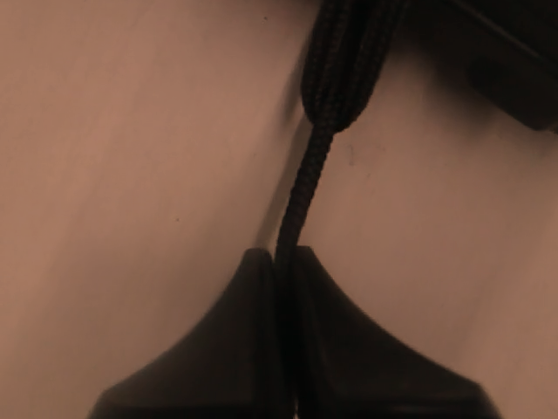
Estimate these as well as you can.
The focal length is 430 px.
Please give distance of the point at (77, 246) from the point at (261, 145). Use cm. 7.3
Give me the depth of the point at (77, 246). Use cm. 15.0
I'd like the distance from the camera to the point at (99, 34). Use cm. 14.8
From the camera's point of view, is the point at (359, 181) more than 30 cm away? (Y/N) N
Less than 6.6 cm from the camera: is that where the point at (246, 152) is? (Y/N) N
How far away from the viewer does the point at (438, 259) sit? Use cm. 16.3
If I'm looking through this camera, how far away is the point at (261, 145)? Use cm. 15.5
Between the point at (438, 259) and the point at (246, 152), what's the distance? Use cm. 8.2
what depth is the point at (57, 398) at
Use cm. 15.1
